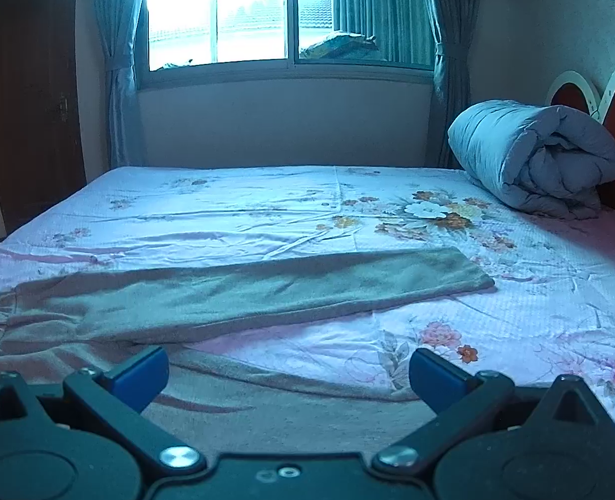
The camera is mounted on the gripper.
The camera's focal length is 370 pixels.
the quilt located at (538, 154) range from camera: 0.9 metres
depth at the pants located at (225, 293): 0.6 metres
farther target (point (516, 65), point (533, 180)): point (516, 65)
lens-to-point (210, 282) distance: 0.6 metres
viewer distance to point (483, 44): 1.6 metres
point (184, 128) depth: 1.8 metres
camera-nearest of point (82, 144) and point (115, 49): point (115, 49)
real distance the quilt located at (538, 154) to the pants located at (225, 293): 0.9 metres
